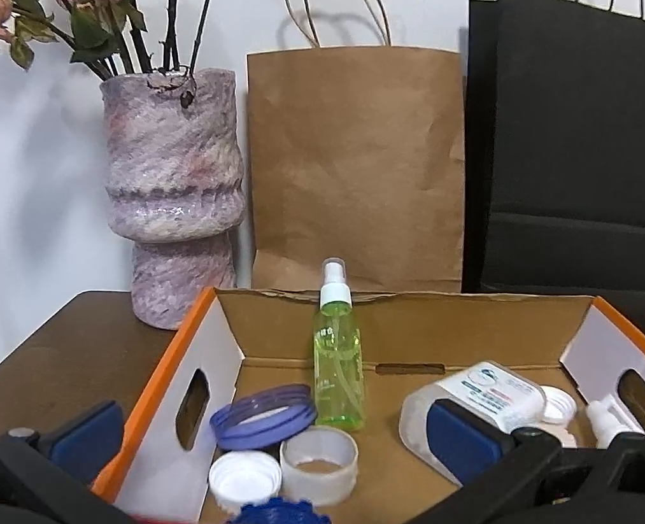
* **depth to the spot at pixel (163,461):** 21.1 cm
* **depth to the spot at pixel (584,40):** 34.1 cm
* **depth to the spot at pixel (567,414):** 29.8 cm
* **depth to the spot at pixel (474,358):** 38.3 cm
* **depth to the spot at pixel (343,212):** 43.9 cm
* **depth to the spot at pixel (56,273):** 55.2 cm
